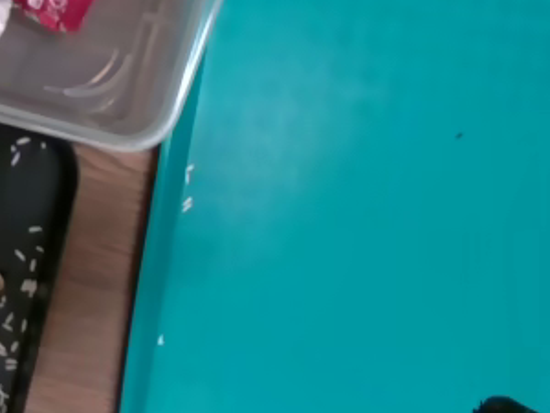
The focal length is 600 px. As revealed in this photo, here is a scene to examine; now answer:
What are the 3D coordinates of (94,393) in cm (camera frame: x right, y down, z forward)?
(-10.0, 10.4, 31.8)

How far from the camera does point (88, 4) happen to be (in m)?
0.264

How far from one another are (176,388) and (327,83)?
0.188 meters

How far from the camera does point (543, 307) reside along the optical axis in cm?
38.7

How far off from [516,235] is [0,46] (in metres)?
0.309

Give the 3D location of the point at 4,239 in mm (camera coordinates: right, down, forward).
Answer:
(-141, 17, 295)

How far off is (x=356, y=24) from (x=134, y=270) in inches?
7.09

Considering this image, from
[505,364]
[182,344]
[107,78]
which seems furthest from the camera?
[505,364]

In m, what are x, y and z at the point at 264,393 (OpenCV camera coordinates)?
(-0.007, 0.108, 0.345)

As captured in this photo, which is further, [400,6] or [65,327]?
[400,6]

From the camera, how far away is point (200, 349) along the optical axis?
1.085 feet

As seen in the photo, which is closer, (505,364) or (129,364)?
(129,364)

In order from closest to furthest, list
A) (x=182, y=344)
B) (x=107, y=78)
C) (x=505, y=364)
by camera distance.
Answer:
1. (x=107, y=78)
2. (x=182, y=344)
3. (x=505, y=364)

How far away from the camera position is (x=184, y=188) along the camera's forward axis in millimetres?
317

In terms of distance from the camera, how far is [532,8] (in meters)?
0.361

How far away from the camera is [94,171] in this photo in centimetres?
30.5

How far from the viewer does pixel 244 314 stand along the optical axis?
1.101 ft

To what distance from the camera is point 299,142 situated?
1.092ft

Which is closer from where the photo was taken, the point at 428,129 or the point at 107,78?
the point at 107,78

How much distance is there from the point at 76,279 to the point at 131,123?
0.291 ft

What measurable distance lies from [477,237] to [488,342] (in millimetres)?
65

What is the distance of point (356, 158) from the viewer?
34.3 centimetres

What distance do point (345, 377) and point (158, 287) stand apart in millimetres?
124
